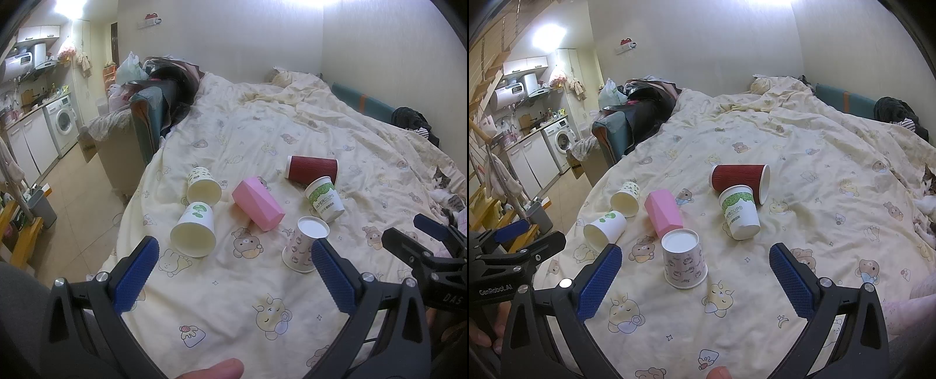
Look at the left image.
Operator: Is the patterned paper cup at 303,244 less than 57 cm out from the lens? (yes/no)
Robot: Yes.
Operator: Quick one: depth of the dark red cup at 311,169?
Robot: 39.6 cm.
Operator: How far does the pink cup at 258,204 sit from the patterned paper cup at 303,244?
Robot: 11.2 cm.
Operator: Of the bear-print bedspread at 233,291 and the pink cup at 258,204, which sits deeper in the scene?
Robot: The pink cup.
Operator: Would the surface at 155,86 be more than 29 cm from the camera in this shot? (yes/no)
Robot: Yes.
